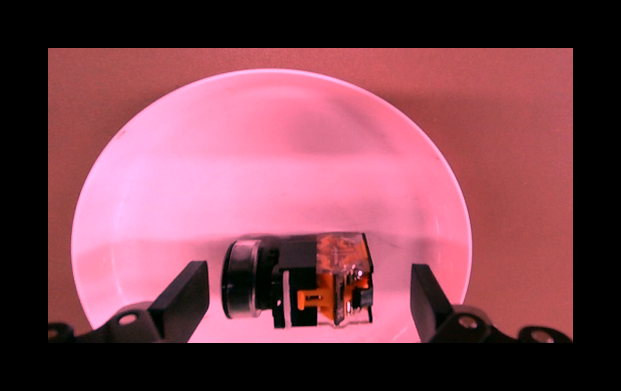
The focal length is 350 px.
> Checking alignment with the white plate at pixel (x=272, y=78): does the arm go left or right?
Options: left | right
left
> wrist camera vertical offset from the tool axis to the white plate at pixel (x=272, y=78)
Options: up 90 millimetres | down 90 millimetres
up 90 millimetres
